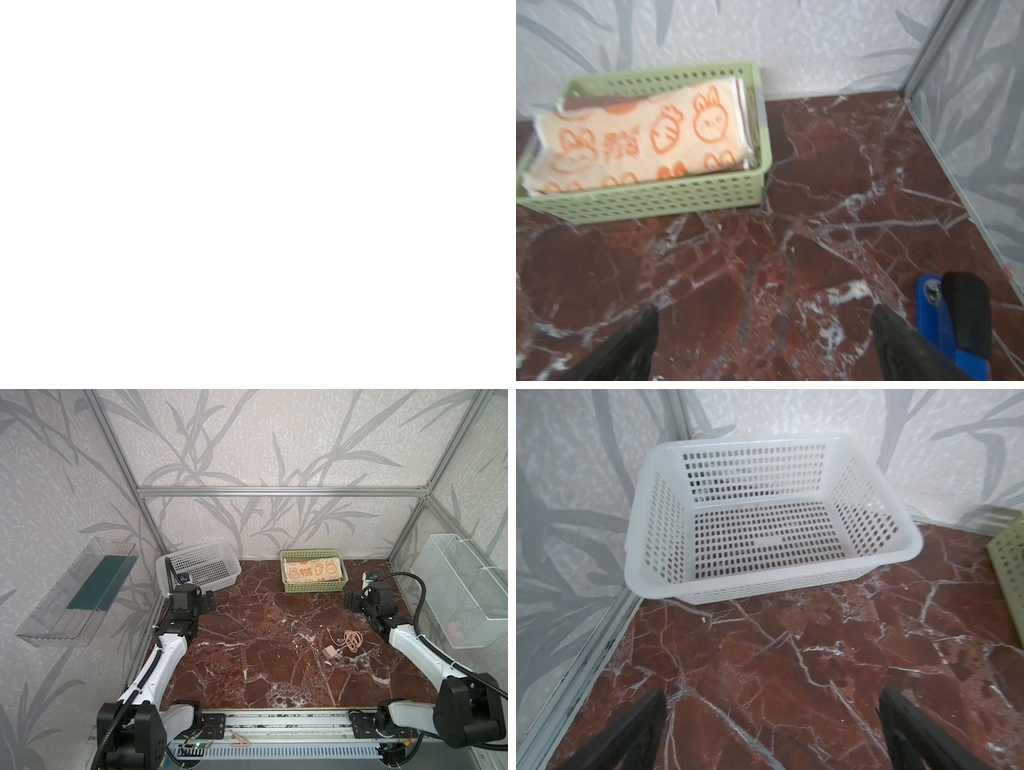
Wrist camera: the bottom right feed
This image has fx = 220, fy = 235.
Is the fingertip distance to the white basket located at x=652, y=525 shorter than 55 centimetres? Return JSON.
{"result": true}
